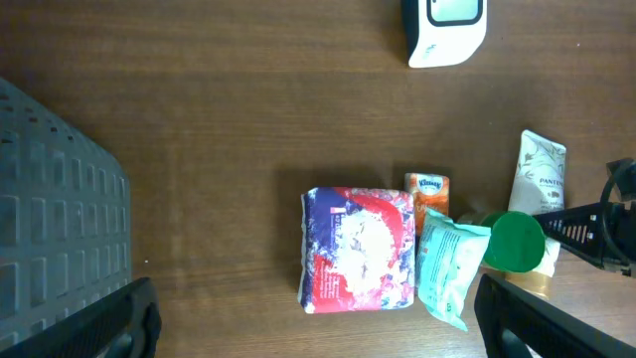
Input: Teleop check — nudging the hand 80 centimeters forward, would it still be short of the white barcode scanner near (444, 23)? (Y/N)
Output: N
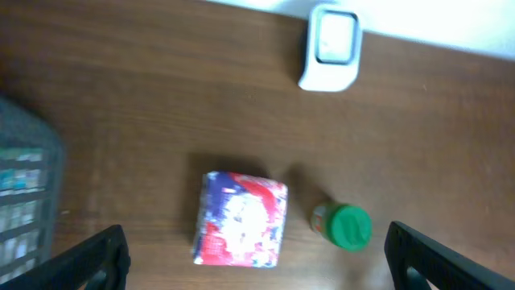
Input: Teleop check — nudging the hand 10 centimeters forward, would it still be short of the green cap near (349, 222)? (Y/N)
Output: Y
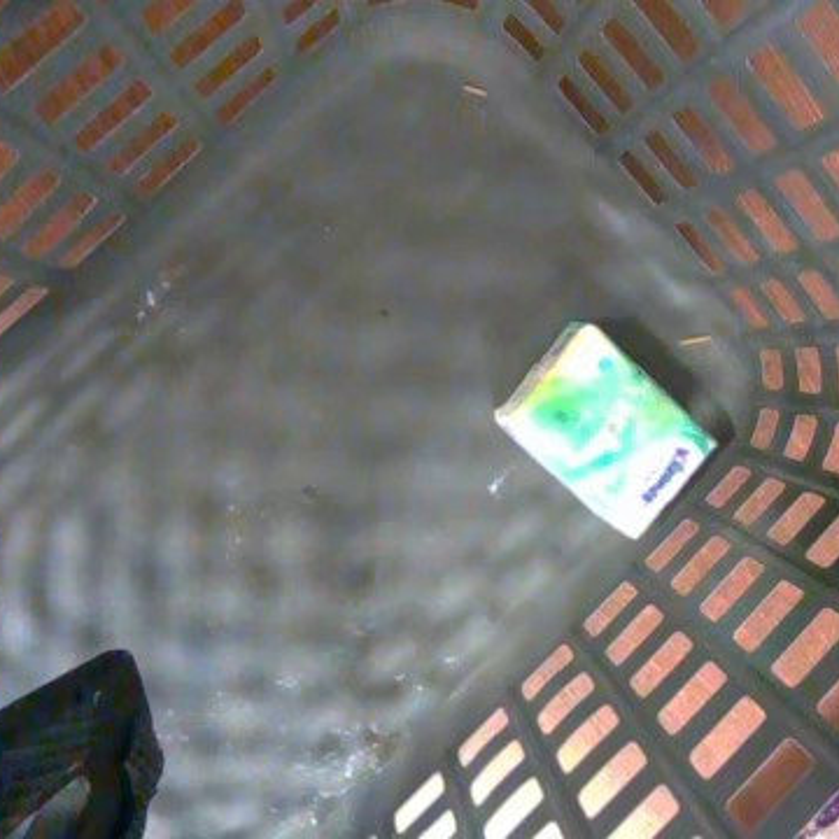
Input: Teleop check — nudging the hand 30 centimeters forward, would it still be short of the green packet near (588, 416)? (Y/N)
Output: N
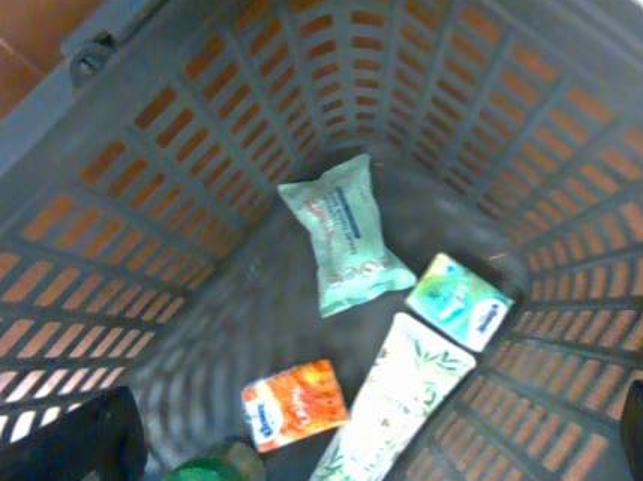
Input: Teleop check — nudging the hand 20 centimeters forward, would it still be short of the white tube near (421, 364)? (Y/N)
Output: Y
